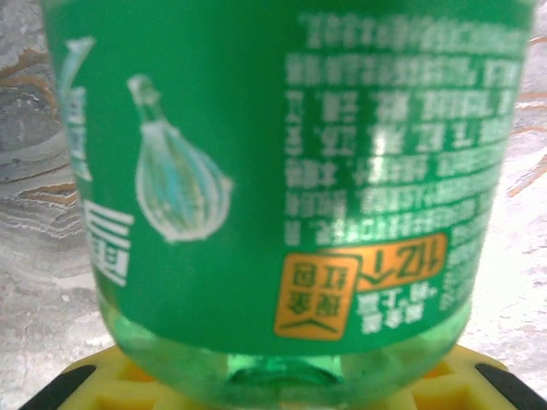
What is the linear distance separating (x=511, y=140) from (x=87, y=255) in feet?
0.51

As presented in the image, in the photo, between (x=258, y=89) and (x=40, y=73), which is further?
(x=40, y=73)

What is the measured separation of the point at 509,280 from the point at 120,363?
0.14m

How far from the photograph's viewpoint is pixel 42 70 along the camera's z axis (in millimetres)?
104

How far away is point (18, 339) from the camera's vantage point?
0.12 meters

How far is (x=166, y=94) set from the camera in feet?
0.16

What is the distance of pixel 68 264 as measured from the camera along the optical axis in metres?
0.12

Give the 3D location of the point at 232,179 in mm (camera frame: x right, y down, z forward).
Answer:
(-7, -4, 51)

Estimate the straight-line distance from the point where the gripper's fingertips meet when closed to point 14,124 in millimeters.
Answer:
106

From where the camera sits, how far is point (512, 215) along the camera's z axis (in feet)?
0.41

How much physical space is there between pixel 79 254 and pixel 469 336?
0.503 feet

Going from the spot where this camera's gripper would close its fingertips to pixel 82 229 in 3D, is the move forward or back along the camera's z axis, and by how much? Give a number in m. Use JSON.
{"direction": "forward", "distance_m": 0.023}

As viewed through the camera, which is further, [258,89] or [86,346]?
[86,346]

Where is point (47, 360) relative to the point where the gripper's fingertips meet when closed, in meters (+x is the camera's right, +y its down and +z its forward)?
(-0.088, 0.023, 0.032)

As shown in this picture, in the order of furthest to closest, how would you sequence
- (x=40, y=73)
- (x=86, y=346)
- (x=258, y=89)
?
1. (x=86, y=346)
2. (x=40, y=73)
3. (x=258, y=89)

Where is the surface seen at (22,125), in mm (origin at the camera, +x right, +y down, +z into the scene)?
(-82, -26, 107)

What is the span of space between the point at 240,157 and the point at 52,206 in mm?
96

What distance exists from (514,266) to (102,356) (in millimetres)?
143

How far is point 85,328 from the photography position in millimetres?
123

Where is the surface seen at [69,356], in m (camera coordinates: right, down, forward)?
(-0.079, 0.057, 0.125)

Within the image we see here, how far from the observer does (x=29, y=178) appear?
0.11m

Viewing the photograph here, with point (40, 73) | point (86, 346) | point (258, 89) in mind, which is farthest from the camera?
point (86, 346)

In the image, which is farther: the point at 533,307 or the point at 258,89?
the point at 533,307

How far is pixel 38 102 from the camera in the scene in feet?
0.35

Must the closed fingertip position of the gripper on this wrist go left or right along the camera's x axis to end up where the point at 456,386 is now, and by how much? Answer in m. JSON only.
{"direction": "right", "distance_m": 0.029}

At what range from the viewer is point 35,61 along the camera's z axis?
10.3 centimetres

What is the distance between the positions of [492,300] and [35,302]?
17.4 cm
